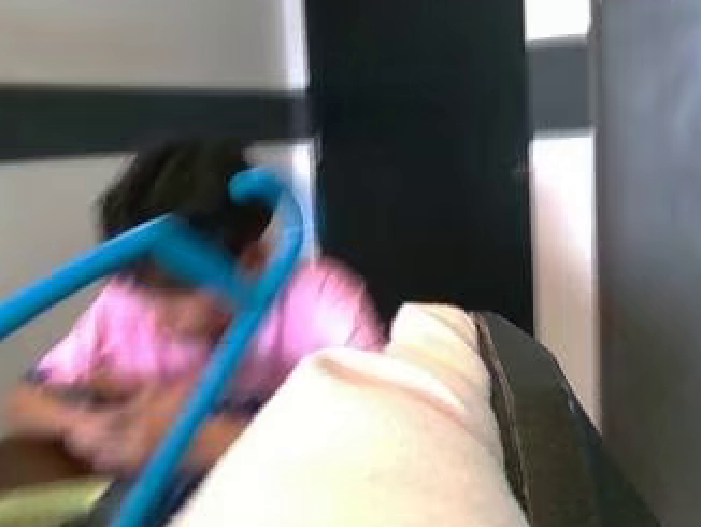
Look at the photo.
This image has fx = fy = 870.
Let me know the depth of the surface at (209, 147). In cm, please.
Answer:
94.5
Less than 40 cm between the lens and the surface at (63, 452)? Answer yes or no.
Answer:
no
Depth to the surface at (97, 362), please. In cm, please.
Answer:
107.9
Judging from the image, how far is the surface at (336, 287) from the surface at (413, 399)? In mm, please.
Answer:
974
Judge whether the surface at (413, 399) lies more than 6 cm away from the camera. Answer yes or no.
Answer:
yes
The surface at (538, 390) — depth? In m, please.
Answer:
0.088
